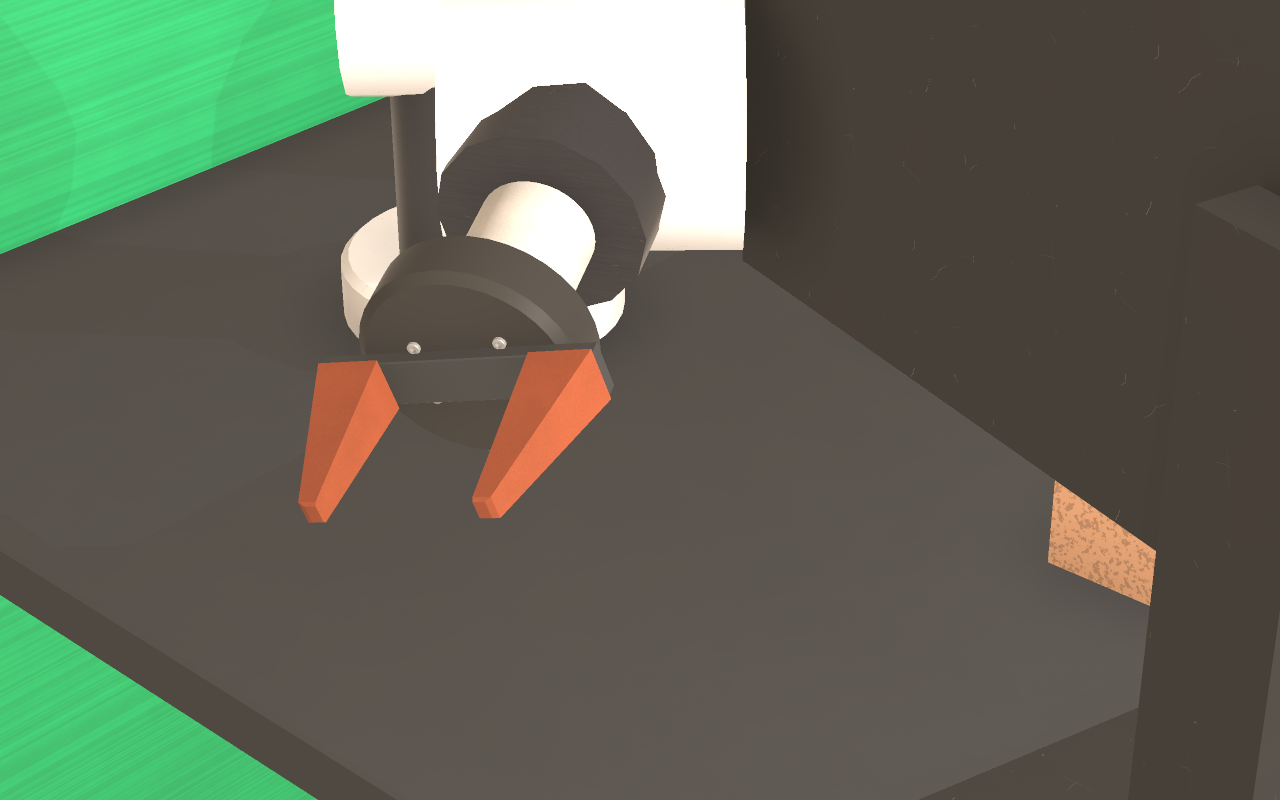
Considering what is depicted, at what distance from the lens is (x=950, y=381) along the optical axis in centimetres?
95.0

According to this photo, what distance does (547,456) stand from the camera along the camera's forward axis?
864 mm

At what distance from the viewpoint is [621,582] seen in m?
1.089

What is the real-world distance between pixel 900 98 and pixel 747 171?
0.120 meters

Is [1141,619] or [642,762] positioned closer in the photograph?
[642,762]

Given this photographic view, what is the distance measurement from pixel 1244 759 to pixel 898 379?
44.4 cm

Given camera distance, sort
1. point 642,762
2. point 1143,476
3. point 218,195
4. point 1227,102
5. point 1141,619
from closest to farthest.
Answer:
point 1227,102 → point 1143,476 → point 642,762 → point 1141,619 → point 218,195

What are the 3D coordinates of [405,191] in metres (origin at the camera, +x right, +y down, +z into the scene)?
(-0.114, -0.101, 1.244)

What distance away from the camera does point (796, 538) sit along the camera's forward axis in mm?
1117

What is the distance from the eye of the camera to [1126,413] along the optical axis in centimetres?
86.3

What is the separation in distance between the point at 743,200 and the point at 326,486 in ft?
0.681

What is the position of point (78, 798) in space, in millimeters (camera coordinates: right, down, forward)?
(-338, 240, 1542)

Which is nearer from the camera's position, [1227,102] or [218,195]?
[1227,102]

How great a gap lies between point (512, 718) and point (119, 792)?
0.630 meters

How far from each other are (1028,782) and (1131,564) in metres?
0.148

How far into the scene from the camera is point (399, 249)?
1.273 metres

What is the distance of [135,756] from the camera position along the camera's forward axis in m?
1.567

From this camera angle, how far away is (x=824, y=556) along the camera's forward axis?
1.105 meters

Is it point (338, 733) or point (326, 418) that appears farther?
point (338, 733)

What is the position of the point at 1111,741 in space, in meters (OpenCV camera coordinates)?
(0.179, 0.130, 0.976)

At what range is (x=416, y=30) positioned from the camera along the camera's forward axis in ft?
3.833

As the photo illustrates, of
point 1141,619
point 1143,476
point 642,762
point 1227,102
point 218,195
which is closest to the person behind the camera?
point 1227,102

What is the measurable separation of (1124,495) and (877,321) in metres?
0.143
